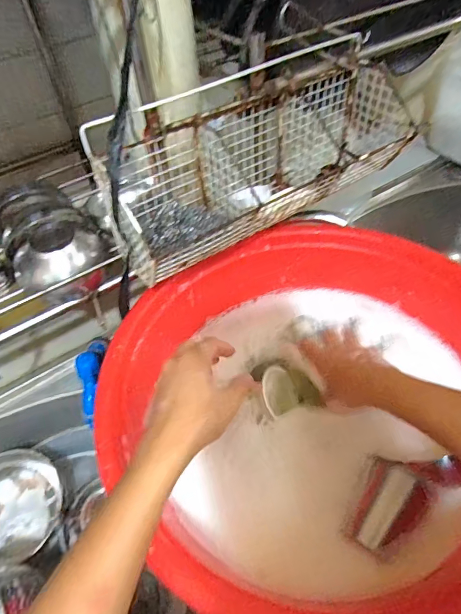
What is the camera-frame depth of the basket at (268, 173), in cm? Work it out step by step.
Edges: (108, 213), (388, 74)
Actual size across the view ≈ 35.5 cm
Size in pixels = √((388 − 108)² + (213 − 74)²) = 313 px
Focal length ≈ 420 px
Depth = focal length × actual size / size in pixels = 420 × 35.5 / 313 = 47.6 cm
